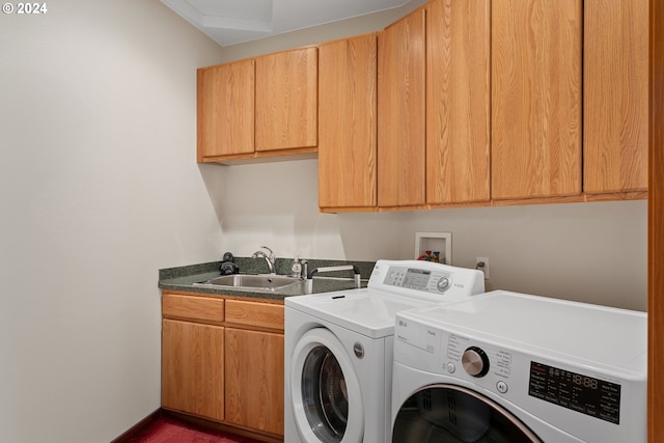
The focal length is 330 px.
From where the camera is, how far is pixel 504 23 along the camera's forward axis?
1.42 metres

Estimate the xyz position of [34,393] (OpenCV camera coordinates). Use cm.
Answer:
(-132, 76, 148)

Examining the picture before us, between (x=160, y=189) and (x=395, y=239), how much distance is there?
1.59 m

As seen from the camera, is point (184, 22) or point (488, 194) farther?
point (184, 22)

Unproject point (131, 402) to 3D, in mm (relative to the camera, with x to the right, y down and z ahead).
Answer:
(-1179, 1060, 1954)

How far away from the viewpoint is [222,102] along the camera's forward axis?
2.41m

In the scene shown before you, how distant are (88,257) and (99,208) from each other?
0.87 feet

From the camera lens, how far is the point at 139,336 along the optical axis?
6.62 ft

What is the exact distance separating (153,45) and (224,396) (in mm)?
2221

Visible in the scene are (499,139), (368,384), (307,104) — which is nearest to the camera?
(368,384)

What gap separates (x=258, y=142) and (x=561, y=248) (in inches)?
73.8

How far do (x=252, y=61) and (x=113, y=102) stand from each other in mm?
920

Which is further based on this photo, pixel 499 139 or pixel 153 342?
pixel 153 342

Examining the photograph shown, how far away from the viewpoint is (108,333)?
182 centimetres

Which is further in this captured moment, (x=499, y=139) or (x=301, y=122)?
(x=301, y=122)

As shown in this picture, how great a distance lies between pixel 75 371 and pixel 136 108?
57.9 inches

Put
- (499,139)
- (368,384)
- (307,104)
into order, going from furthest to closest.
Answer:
(307,104), (499,139), (368,384)

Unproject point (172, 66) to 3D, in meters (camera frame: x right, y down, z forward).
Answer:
(-1.08, -1.05, 2.26)

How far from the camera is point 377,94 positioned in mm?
1958

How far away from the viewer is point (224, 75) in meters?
2.40

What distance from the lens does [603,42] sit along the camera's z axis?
1172 millimetres

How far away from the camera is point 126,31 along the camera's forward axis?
6.29ft

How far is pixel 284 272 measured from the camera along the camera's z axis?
2549mm
